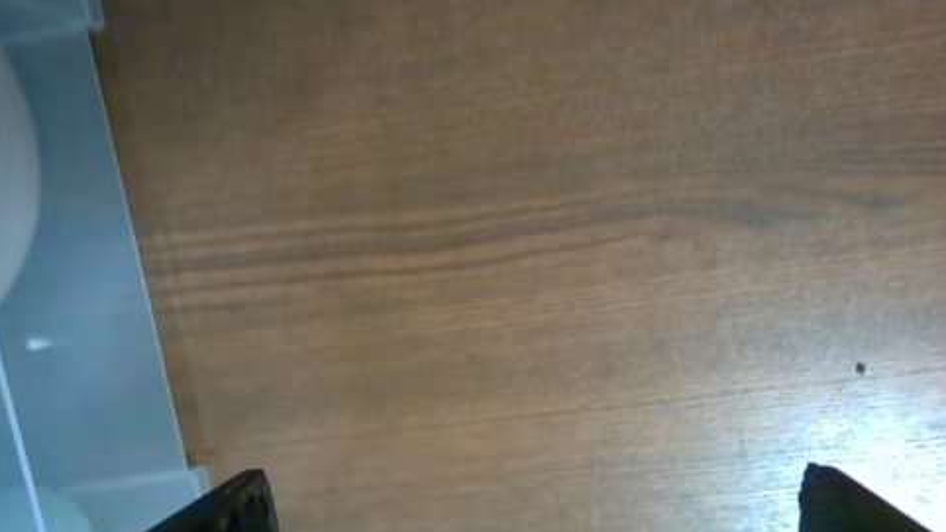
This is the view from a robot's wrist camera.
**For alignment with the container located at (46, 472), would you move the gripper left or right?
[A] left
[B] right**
A

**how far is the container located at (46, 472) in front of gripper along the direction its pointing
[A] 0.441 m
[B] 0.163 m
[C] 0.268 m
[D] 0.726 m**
B

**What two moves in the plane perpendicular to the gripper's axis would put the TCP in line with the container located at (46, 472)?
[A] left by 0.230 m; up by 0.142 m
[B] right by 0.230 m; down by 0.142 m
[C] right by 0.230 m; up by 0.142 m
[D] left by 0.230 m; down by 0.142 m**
D

